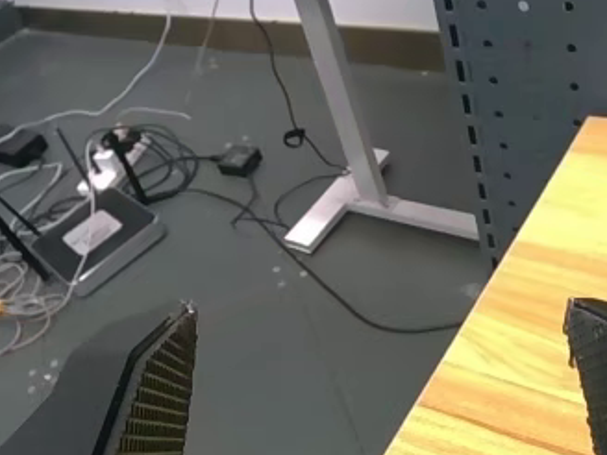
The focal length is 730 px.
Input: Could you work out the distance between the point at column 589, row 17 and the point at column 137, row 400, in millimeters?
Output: 408 millimeters
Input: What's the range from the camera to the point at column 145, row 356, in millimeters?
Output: 82 millimeters
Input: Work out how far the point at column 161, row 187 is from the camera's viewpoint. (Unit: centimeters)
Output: 179.8 centimeters
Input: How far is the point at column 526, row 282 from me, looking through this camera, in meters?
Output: 0.359 meters
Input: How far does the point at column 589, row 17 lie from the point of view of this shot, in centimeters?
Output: 41.4 centimeters
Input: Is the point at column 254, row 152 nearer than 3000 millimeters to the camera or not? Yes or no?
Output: Yes
